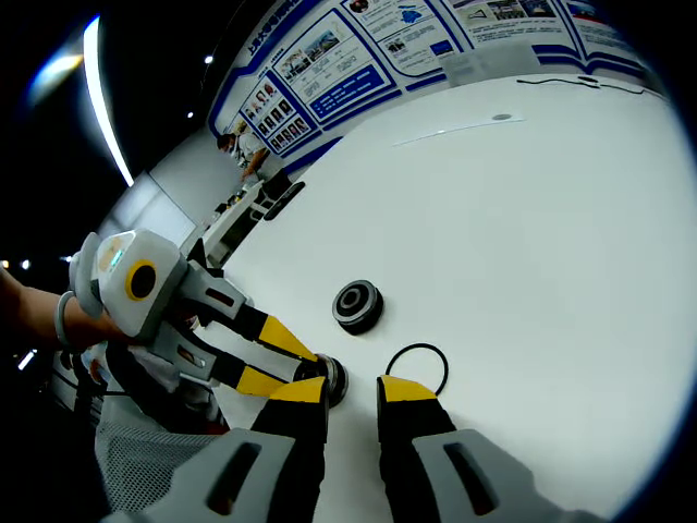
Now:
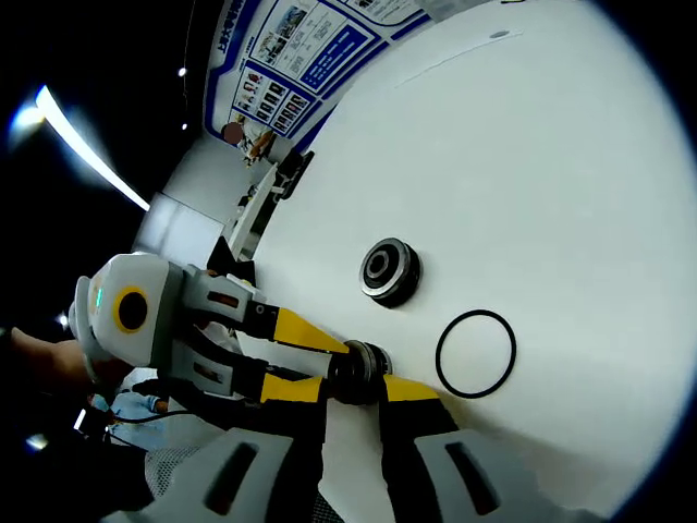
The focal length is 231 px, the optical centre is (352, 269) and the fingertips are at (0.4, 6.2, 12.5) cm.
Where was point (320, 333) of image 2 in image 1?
[297, 342]
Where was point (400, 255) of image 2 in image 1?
[369, 295]
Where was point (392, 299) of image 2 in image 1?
[357, 327]
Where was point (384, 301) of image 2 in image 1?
[350, 327]
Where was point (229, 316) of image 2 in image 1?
[222, 312]
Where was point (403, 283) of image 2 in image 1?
[367, 316]
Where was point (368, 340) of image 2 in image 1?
[331, 355]
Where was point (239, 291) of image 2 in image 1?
[235, 293]
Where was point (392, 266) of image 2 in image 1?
[362, 302]
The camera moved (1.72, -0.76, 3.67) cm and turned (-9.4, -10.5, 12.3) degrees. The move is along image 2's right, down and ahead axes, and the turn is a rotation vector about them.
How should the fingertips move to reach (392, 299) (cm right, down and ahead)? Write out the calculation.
Match in image 1: (357, 327)
Lens distortion: too large to triangulate
Estimated depth ≈ 14.2 cm
Right of the camera = (x - centre x) * depth / focal length = (392 - 352) * 14.2 / 231 = 2.5 cm
Down from the camera = (y - centre y) * depth / focal length = (299 - 269) * 14.2 / 231 = 1.8 cm
Offset = (right, down, depth) - fingertips = (2.5, 1.8, 14.2) - (0.4, 6.2, 12.5) = (2.1, -4.4, 1.7) cm
Between the fingers? no
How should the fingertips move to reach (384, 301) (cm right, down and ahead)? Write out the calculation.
Match in image 1: (350, 327)
Lens distortion: too large to triangulate
Estimated depth ≈ 14.7 cm
Right of the camera = (x - centre x) * depth / focal length = (384 - 352) * 14.7 / 231 = 2.0 cm
Down from the camera = (y - centre y) * depth / focal length = (301 - 269) * 14.7 / 231 = 2.0 cm
Offset = (right, down, depth) - fingertips = (2.0, 2.0, 14.7) - (0.4, 6.2, 12.5) = (1.6, -4.2, 2.2) cm
Between the fingers? no
